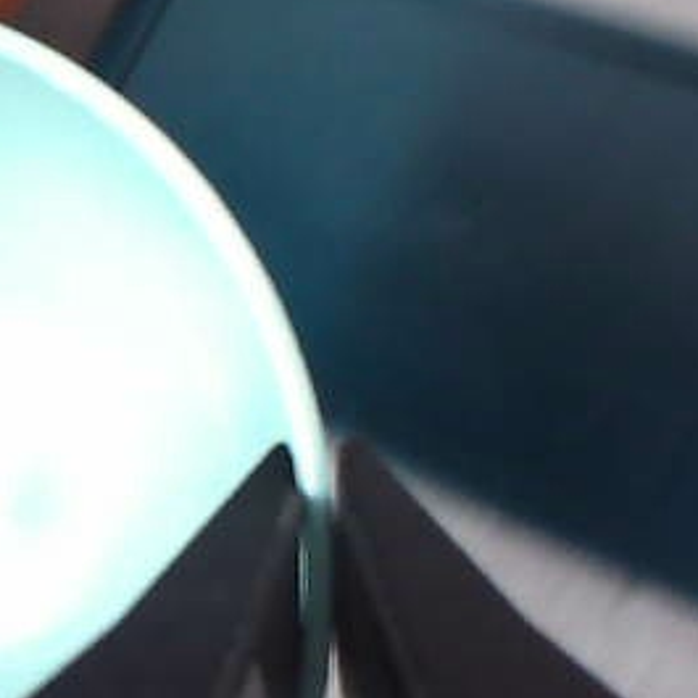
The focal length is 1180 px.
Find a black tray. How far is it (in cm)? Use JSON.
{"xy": [612, 272], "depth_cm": 35.5}
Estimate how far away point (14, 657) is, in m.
0.166
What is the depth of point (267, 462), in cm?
11.5
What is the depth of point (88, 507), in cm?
16.8
